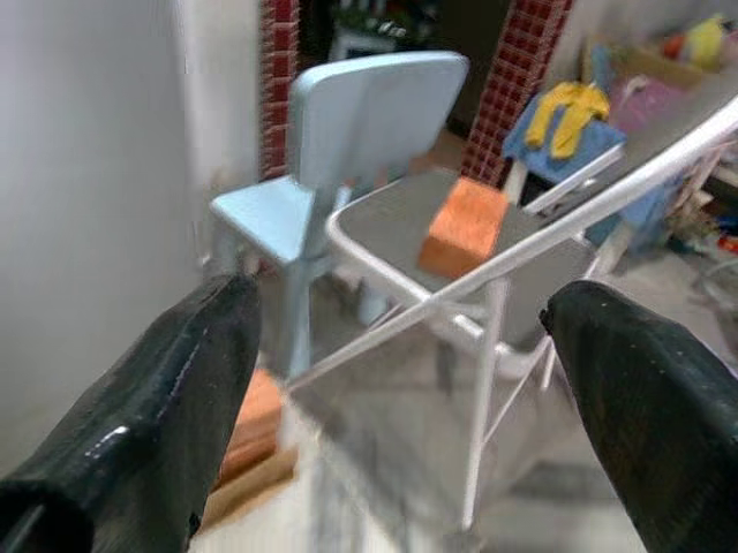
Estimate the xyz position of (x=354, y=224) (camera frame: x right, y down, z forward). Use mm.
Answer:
(-24, -76, 757)

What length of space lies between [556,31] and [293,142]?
115.5cm

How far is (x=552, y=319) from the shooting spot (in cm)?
10.6

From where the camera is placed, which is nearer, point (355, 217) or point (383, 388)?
point (355, 217)

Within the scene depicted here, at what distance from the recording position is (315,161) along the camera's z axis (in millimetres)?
691

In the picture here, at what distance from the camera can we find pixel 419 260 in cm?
69.6

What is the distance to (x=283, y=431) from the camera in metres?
0.914

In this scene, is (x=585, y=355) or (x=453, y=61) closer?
(x=585, y=355)

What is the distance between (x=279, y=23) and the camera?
0.891 meters

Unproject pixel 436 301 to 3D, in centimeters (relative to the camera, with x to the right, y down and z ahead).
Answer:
(8.8, 4.0, 61.6)

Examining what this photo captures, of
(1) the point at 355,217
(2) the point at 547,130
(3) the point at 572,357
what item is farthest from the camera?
(2) the point at 547,130

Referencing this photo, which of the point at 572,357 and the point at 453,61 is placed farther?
the point at 453,61

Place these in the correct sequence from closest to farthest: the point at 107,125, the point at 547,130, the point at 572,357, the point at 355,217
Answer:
the point at 572,357 < the point at 107,125 < the point at 355,217 < the point at 547,130

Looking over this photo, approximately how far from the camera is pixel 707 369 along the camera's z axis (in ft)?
0.210

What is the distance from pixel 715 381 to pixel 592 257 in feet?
2.762

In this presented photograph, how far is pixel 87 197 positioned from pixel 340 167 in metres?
0.388

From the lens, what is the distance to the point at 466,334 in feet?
2.096

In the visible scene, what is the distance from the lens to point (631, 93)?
133.6 centimetres

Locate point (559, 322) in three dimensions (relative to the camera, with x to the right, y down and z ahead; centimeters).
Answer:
(4.1, 1.1, 10.0)

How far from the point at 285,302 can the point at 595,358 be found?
0.853 metres

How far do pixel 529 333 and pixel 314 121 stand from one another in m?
0.415

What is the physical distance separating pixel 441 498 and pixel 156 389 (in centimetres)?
91.1

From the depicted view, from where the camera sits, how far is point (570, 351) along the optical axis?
0.310ft
